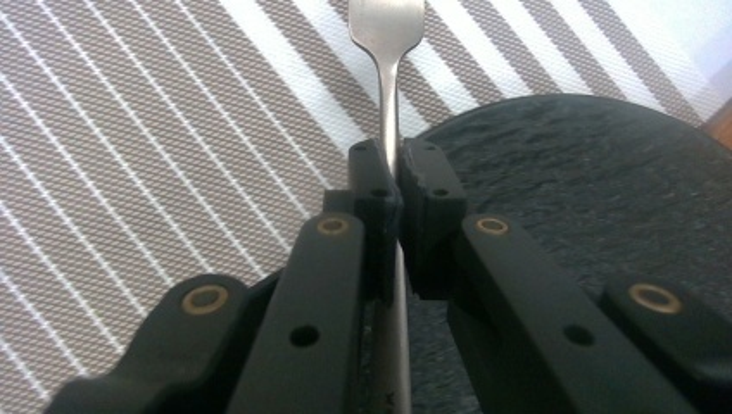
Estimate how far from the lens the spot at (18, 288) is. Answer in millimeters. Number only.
119
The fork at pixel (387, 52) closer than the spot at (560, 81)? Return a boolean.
true
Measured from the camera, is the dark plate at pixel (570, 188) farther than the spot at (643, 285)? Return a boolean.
true
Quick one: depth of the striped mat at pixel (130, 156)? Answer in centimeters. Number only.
12.8
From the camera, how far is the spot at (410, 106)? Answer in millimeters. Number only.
144
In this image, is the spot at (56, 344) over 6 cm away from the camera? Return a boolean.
true
